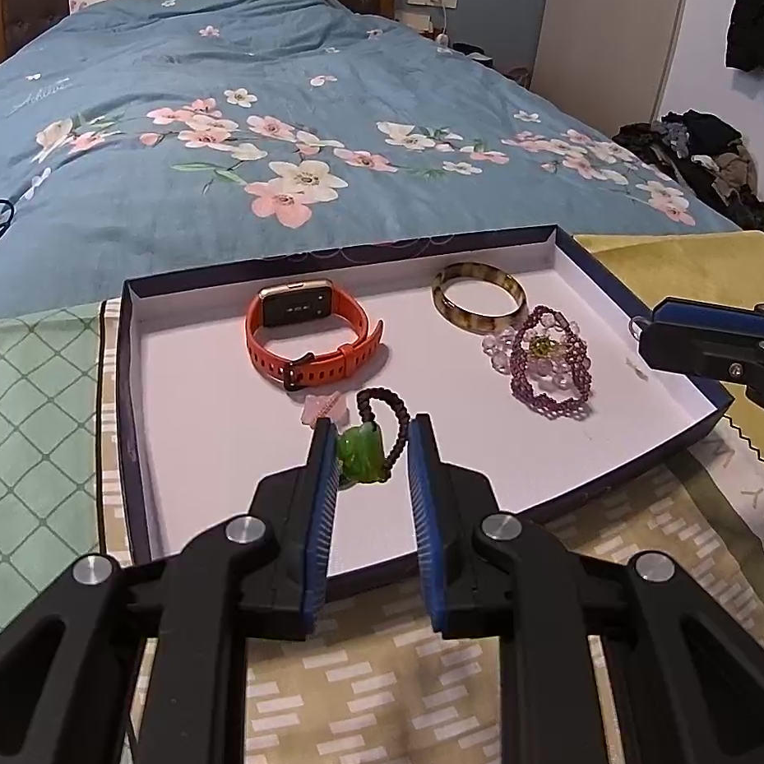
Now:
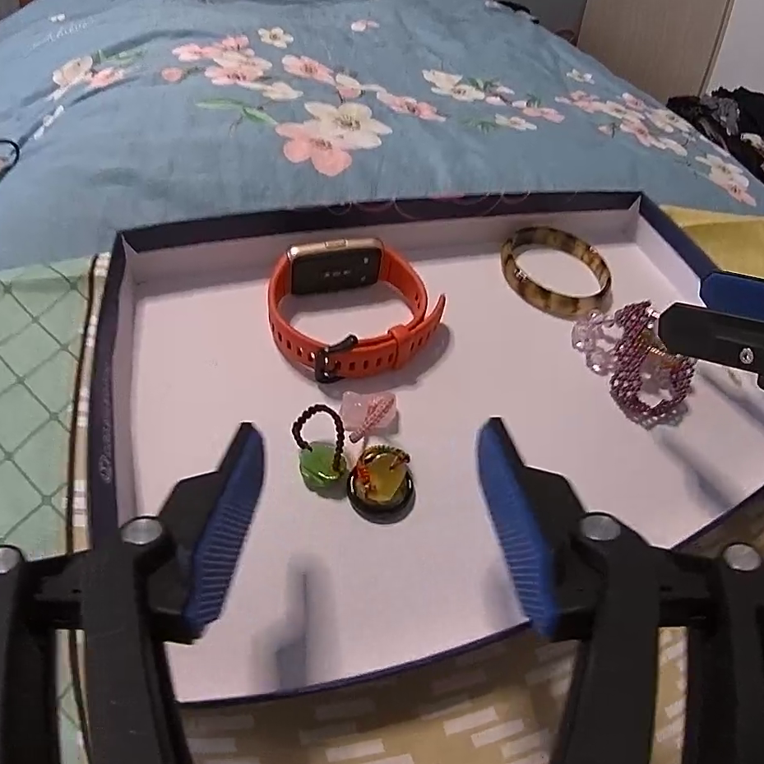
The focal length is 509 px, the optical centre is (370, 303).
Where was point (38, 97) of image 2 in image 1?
[23, 158]
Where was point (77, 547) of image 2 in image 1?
[108, 522]
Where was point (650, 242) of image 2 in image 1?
[566, 267]
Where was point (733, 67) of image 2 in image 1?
[682, 91]
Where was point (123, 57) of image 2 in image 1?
[102, 121]
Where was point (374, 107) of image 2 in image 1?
[331, 162]
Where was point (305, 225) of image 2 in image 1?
[273, 272]
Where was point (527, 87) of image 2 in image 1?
[474, 132]
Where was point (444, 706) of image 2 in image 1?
[393, 624]
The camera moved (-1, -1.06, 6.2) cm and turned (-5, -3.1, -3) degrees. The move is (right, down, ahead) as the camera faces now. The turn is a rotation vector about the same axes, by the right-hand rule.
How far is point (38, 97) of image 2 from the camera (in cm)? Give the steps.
Same point in image 1: (23, 158)
Lens distortion: too large to triangulate
Estimated depth ≈ 59.2 cm
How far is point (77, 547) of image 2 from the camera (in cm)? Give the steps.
Same point in image 1: (108, 522)
Lens distortion: too large to triangulate
Estimated depth ≈ 13.3 cm
